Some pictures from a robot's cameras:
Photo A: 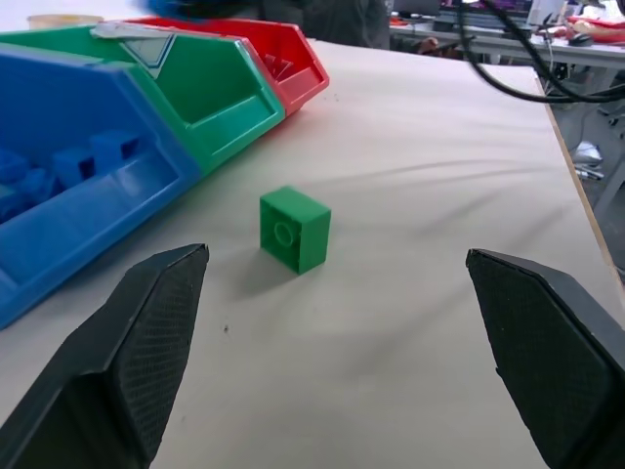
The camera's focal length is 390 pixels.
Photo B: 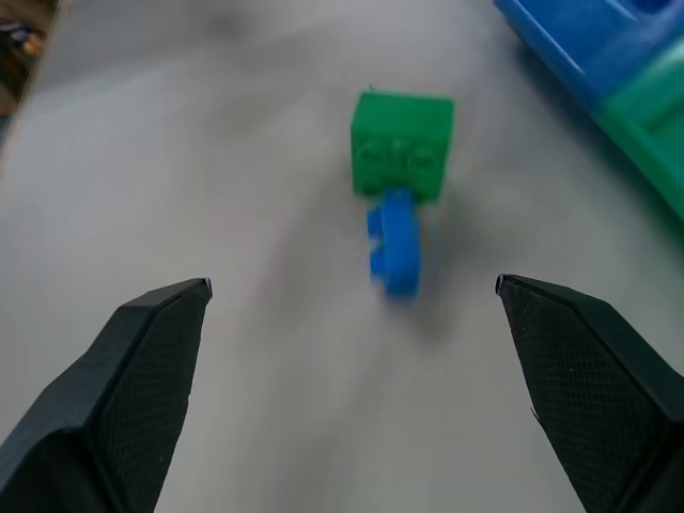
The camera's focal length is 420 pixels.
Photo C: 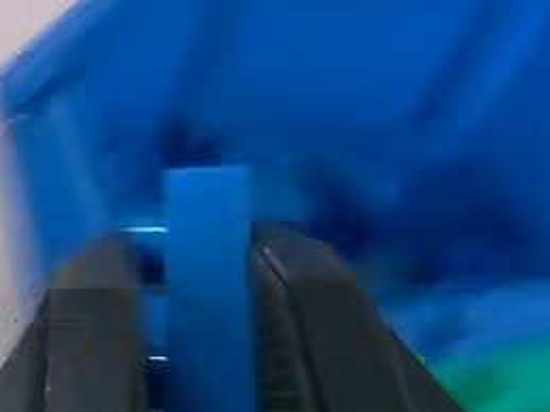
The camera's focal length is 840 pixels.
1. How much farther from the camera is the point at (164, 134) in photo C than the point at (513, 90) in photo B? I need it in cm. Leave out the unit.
4.8
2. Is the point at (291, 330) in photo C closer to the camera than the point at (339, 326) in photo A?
yep
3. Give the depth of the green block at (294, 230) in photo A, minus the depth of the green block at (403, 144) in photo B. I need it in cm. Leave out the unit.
4.0
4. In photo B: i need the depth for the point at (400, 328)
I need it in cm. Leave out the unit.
13.8
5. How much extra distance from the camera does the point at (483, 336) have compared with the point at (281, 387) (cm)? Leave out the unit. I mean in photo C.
8.0
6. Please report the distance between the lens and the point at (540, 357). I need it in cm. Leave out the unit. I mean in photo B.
8.4
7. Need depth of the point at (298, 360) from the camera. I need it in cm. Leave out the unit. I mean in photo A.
14.9
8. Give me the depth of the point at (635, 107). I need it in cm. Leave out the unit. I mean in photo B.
14.4
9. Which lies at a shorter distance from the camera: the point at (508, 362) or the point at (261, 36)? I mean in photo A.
point at (508, 362)
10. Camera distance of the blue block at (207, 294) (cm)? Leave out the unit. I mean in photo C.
8.6
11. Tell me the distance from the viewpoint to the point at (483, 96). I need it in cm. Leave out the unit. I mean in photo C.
28.2
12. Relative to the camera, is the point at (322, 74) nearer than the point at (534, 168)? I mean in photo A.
nope
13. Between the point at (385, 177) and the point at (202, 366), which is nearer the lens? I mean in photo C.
point at (202, 366)
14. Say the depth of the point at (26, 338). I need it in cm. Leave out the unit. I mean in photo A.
14.9
